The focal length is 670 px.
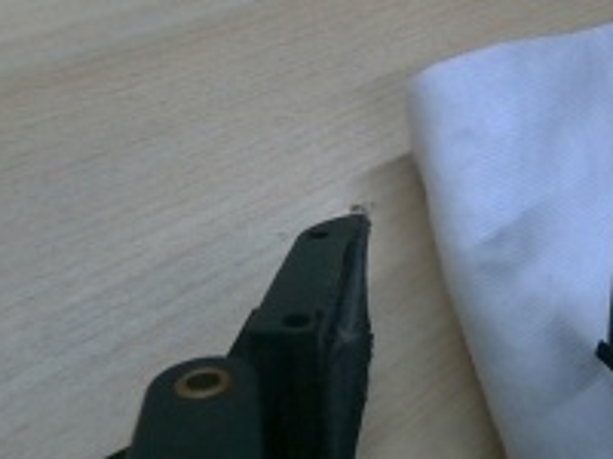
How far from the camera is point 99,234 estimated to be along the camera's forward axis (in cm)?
12.0

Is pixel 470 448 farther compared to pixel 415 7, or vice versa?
pixel 415 7

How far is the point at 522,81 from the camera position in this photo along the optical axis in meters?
0.127

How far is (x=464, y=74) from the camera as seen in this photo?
120 mm

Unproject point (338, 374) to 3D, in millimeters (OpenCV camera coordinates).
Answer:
(4, 16, 76)

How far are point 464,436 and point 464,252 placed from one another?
0.037 m

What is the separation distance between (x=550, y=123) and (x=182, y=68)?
74mm

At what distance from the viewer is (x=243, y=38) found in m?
0.145

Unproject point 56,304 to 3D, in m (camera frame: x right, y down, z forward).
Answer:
(-0.038, 0.012, 0.113)

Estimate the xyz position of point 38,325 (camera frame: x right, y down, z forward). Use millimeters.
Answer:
(-40, 15, 112)

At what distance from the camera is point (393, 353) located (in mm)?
123

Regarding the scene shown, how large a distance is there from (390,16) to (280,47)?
0.031m

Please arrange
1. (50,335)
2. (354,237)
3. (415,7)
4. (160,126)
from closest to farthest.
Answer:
(354,237)
(50,335)
(160,126)
(415,7)

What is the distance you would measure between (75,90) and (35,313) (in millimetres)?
42

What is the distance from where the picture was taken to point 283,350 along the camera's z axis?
6.9cm

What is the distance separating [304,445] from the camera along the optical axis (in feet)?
0.230

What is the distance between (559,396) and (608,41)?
0.096m

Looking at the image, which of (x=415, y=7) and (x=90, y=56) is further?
(x=415, y=7)

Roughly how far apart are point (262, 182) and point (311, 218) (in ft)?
0.038

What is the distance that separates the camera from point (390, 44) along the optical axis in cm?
15.5

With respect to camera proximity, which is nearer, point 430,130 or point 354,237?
point 354,237

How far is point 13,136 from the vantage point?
124 millimetres

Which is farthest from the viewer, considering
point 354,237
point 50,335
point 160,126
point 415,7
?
point 415,7
